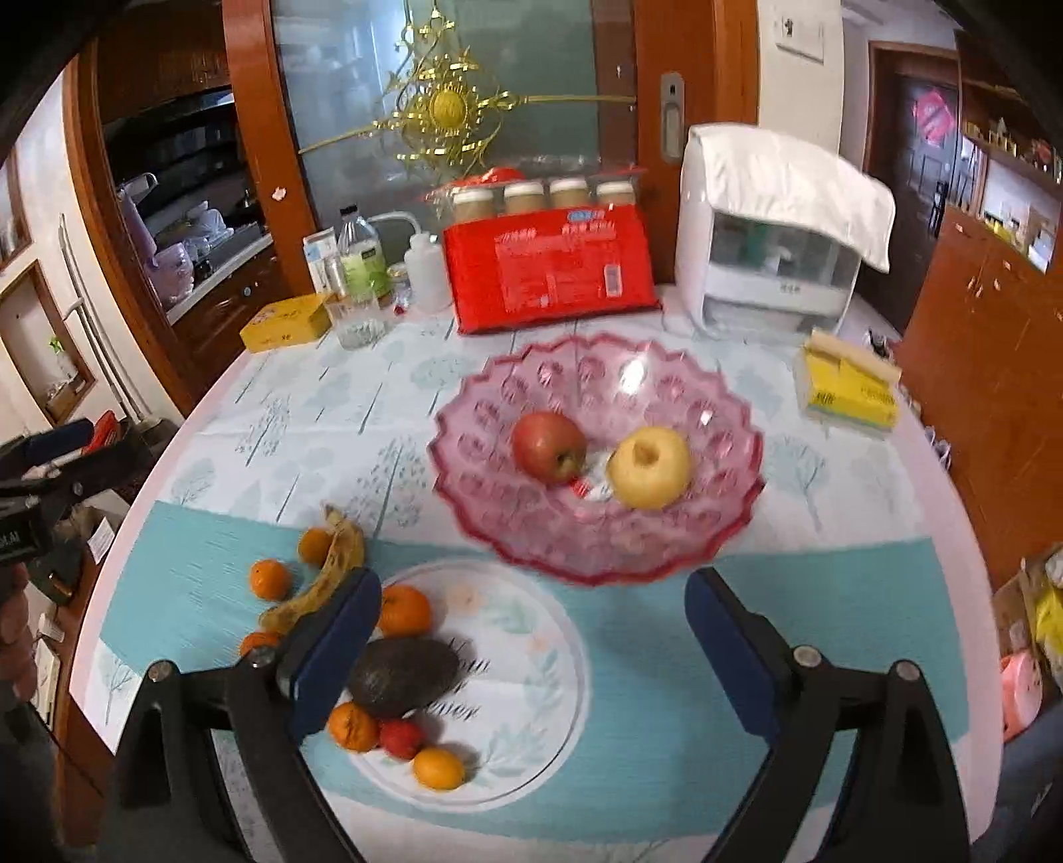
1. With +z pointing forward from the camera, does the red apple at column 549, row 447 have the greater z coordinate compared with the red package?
no
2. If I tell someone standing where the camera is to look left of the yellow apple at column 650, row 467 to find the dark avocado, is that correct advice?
yes
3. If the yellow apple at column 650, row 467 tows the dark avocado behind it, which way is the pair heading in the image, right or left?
right
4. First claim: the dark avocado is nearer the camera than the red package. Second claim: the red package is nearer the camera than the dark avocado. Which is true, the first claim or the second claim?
the first claim
